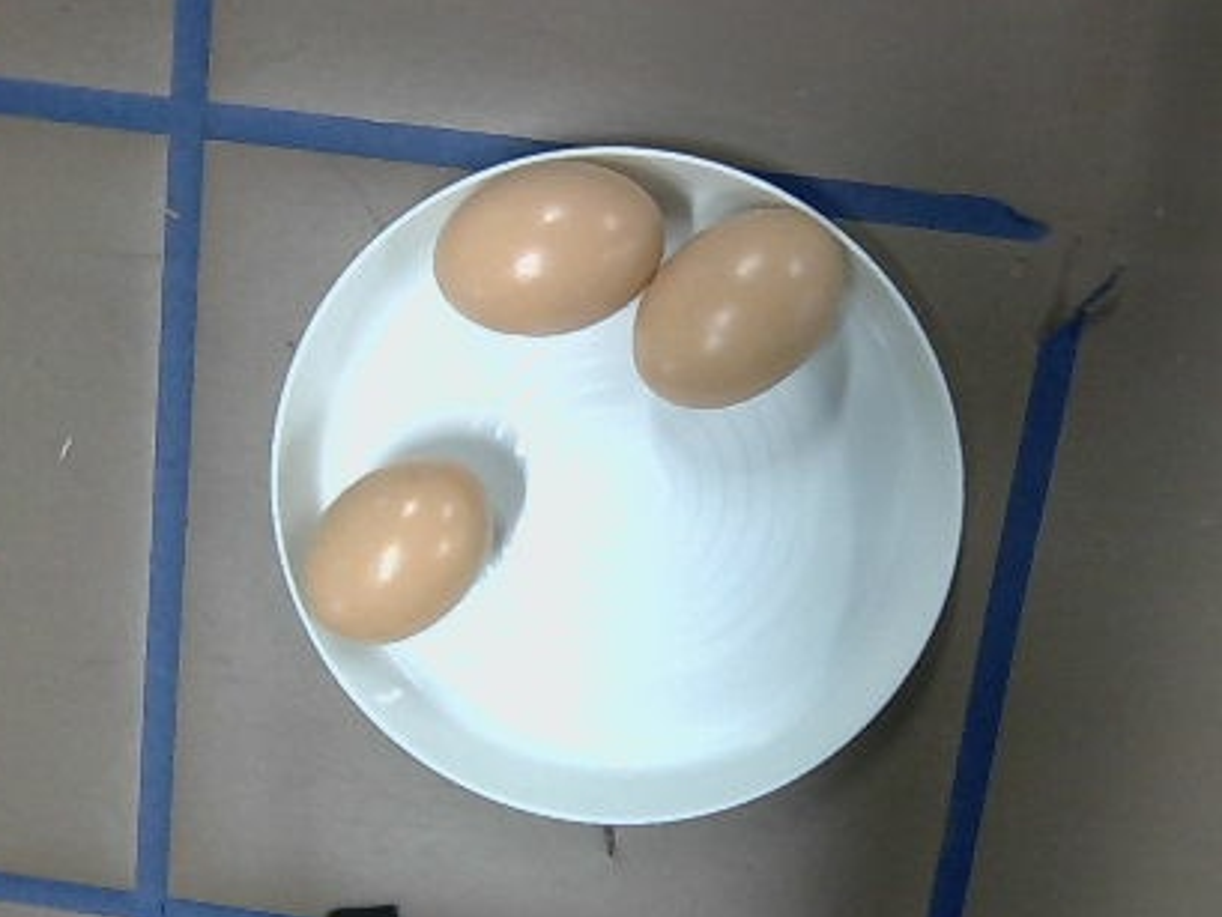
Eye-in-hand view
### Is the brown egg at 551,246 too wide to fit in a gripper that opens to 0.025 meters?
yes

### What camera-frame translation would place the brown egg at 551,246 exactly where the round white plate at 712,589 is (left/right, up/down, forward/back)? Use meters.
0.039 to the right / 0.085 down / 0.050 forward

